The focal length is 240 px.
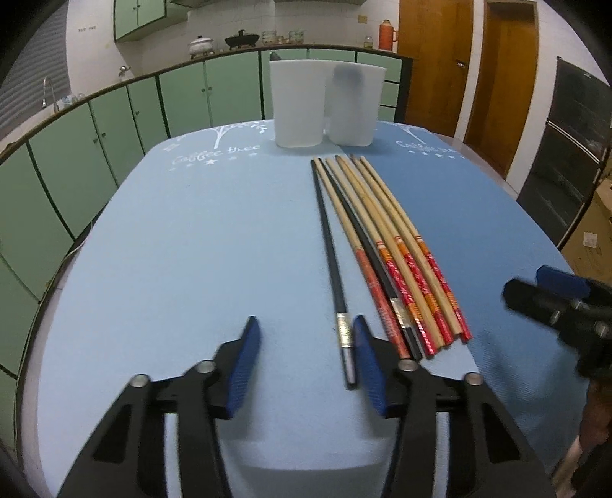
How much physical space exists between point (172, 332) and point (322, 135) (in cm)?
30.1

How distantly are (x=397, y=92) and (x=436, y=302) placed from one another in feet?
6.58

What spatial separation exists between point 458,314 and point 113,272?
0.853ft

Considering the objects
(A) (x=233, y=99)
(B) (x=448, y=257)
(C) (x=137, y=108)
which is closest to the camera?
(B) (x=448, y=257)

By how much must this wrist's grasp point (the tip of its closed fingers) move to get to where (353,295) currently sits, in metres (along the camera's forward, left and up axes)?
(0.009, -0.029, 0.013)

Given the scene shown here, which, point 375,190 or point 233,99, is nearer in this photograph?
point 375,190

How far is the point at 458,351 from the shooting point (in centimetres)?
11.1

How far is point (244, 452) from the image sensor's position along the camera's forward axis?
0.08 m

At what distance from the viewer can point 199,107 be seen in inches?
60.64

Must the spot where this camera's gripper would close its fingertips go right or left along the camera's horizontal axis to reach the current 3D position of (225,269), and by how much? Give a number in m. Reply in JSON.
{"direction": "left", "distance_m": 0.054}

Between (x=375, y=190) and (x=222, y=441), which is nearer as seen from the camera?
(x=222, y=441)

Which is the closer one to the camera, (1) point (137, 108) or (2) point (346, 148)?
(2) point (346, 148)

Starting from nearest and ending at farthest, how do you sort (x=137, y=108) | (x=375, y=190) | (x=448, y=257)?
(x=448, y=257) → (x=375, y=190) → (x=137, y=108)

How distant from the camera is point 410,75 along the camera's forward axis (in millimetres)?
1298

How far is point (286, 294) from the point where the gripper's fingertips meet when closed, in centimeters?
2.1

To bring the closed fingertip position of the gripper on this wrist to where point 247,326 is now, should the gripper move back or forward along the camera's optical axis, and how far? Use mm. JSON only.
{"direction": "back", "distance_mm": 20}

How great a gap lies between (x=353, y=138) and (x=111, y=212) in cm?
33.0

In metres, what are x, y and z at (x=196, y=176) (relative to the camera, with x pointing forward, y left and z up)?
(0.242, 0.128, 0.098)

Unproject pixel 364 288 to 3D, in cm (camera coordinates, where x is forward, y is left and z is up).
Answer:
(14.3, -3.7, -1.8)

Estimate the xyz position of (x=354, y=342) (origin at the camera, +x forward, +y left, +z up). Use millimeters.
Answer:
(115, -25, -43)

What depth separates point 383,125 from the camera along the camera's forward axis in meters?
0.38

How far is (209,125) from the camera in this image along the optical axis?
168.2 centimetres

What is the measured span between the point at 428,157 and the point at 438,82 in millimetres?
2529

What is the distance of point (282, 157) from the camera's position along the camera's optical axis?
26.6 centimetres

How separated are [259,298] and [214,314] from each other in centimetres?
3.0

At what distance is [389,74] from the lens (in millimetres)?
1323

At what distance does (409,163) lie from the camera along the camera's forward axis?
0.889 feet
